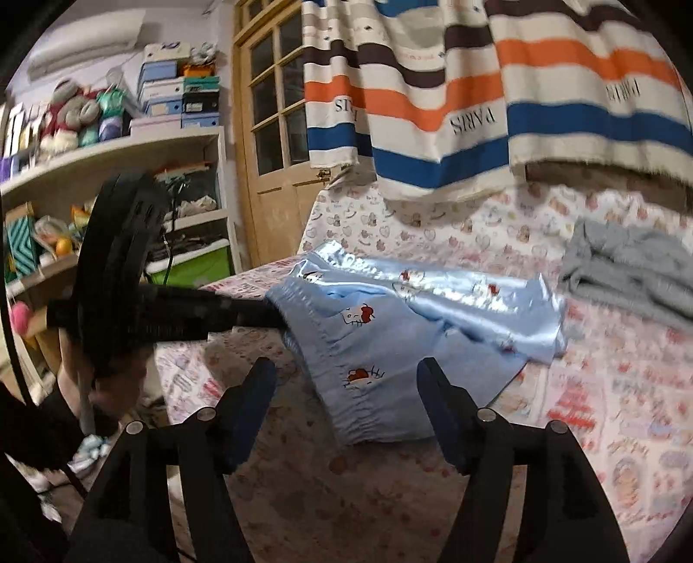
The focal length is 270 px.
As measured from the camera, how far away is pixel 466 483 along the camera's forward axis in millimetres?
100

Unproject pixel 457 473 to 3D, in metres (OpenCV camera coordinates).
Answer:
(0.058, 0.095, 0.107)

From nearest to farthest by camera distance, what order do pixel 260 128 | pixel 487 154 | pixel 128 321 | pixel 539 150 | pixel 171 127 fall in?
pixel 128 321 < pixel 539 150 < pixel 487 154 < pixel 171 127 < pixel 260 128

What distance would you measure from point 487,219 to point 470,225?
0.145ft

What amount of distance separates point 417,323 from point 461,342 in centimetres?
3.4

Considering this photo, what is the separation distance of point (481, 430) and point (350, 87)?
719mm

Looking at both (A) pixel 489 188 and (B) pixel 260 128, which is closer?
(A) pixel 489 188

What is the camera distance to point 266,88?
1013 mm

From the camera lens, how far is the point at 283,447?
5.45 inches

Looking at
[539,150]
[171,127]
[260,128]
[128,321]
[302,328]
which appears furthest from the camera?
[260,128]

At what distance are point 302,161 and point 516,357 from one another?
1.105 m

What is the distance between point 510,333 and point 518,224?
40.2 cm

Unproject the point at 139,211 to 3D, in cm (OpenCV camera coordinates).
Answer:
(-13.1, -5.1, 12.5)

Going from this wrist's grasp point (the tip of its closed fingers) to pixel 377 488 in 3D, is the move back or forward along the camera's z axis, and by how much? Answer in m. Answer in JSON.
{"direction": "back", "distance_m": 0.021}

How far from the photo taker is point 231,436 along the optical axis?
0.217ft

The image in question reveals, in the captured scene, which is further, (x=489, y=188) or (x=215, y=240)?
(x=215, y=240)

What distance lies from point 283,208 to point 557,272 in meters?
1.132

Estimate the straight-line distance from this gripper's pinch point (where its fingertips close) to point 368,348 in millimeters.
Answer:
34

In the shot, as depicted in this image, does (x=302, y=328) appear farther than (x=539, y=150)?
No

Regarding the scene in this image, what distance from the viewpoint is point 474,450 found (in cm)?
6.2

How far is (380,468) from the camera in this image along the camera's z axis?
0.119 metres

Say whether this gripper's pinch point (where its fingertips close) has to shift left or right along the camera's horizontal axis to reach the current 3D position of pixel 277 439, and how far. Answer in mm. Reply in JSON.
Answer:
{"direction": "left", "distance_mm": 44}

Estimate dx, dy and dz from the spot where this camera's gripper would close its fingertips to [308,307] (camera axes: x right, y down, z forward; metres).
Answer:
(-0.027, -0.026, 0.051)

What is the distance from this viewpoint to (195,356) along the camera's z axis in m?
0.263

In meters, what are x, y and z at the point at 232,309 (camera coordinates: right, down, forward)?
(-0.071, 0.011, 0.156)

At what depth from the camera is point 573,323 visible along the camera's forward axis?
0.199m

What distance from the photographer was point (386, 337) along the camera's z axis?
0.168 m
